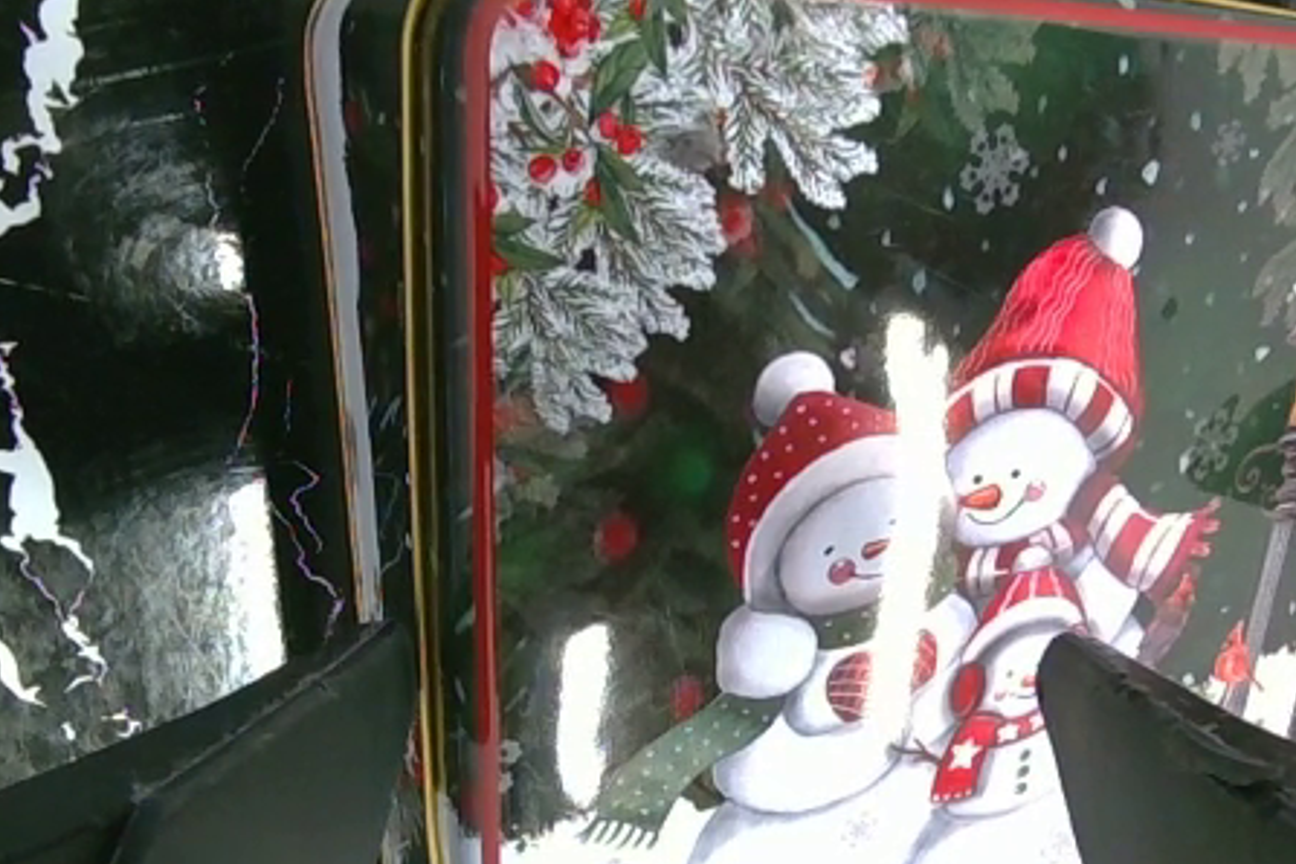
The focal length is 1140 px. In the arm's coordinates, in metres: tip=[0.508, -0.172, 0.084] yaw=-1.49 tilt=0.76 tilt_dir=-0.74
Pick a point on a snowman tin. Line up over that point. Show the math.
Snowman tin: at (839, 329)
Spot straight below the gripper: (717, 644)
Offset right in the image ≈ 0.016 m
Offset up in the image ≈ 0.041 m
Image right, in the arm's axes = (cos(yaw), sin(yaw)) = (cos(-1.49), sin(-1.49)) = (0.081, -0.997)
Image up, in the arm's axes = (-sin(yaw), cos(yaw)) = (0.997, 0.081)
Move = offset right × image right + offset up × image up = 0.016 × (0.081, -0.997) + 0.041 × (0.997, 0.081) = (0.042, -0.013) m
New position = tip + move = (0.508, -0.172) + (0.042, -0.013) = (0.550, -0.185) m
Length of the move = √(0.042² + (-0.013)²) = 0.044 m
Lined up to begin with (within 0.02 m)? 0.044 ≥ 0.02, so no
